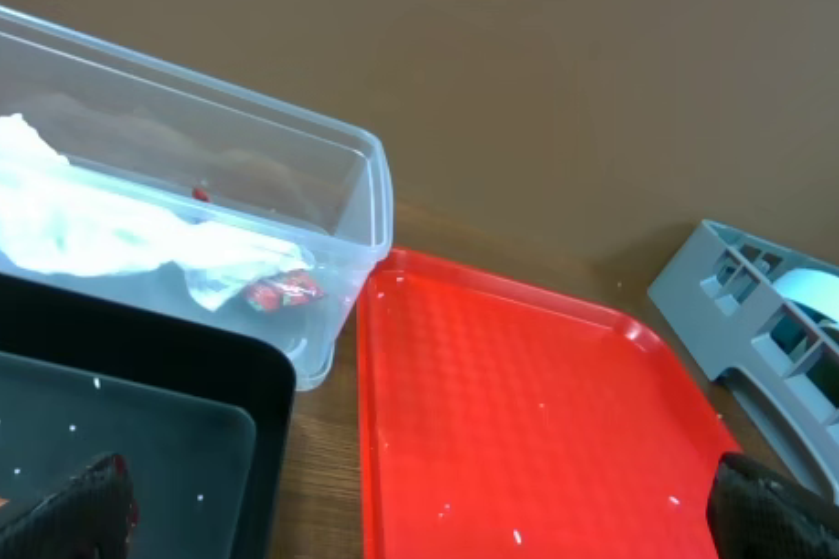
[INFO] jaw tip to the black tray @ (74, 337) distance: 26 cm
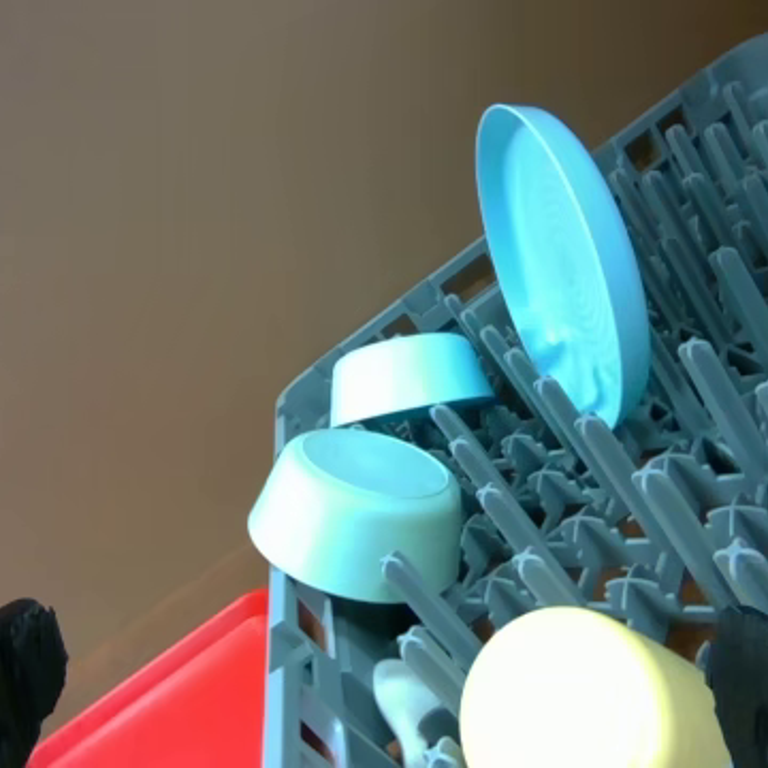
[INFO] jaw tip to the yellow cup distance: 12 cm
